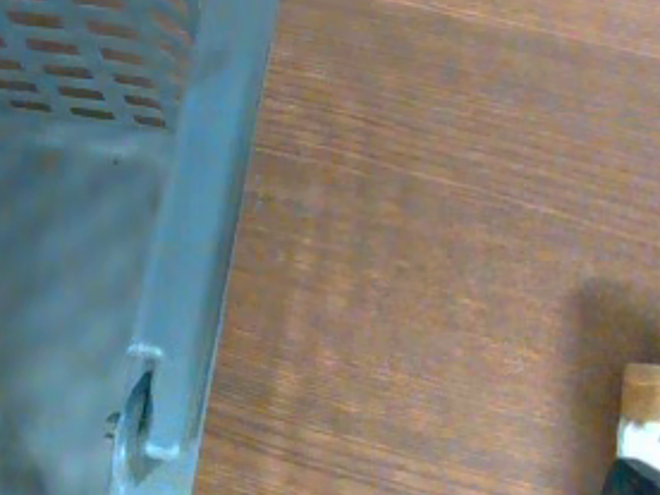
estimated depth of the surface at column 70, row 335:
388 millimeters
depth of the surface at column 345, row 465:
418 millimeters
the surface at column 46, row 292 depth value:
392 millimeters
